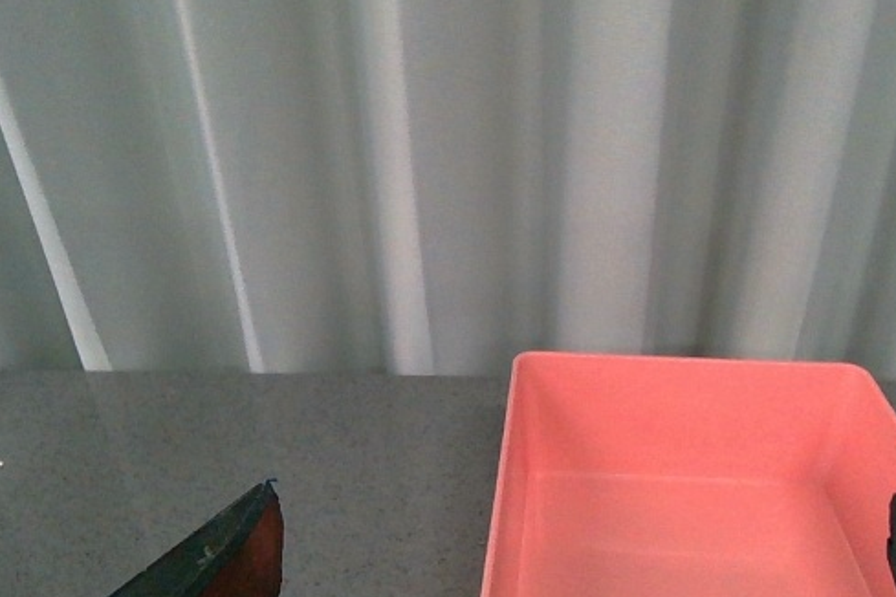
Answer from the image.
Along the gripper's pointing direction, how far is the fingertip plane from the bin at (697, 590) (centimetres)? 24.1 centimetres.
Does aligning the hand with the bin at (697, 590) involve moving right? Yes.
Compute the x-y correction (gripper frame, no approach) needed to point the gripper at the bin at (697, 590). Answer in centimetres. Right by 10.6 centimetres, down by 29.4 centimetres.
